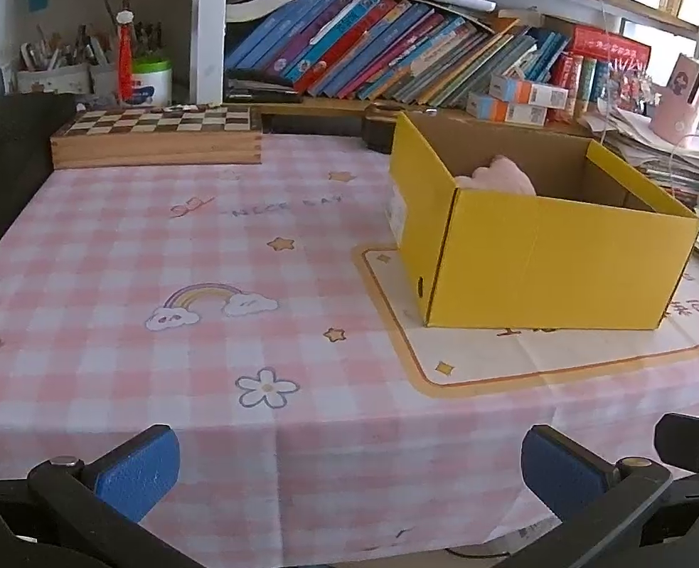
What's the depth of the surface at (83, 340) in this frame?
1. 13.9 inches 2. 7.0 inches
1
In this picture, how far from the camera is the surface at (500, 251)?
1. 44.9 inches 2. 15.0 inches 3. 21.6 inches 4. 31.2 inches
2
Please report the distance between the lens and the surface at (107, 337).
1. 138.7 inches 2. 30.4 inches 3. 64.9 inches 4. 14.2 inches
4
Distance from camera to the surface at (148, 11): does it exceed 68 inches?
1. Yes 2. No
2
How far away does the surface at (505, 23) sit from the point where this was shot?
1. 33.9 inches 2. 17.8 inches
1
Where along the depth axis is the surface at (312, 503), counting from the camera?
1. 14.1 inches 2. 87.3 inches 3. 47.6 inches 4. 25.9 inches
1
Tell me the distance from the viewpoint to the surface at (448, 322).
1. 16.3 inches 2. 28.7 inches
1
